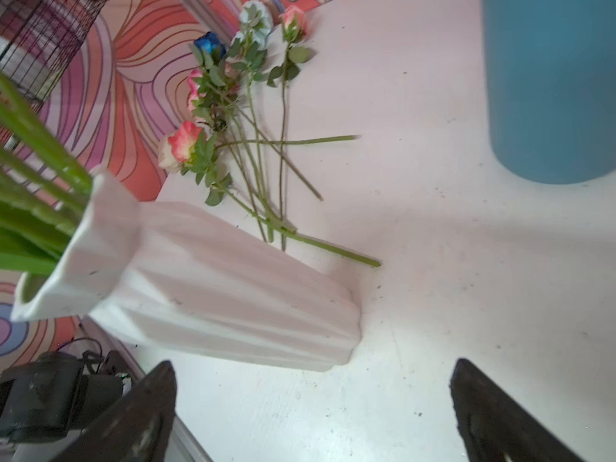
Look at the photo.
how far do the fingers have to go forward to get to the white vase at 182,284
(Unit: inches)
2.2 inches
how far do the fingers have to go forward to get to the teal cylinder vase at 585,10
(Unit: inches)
3.7 inches
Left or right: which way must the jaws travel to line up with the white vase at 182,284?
left
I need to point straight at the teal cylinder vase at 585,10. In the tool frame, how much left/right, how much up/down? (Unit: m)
right by 0.123 metres, up by 0.104 metres
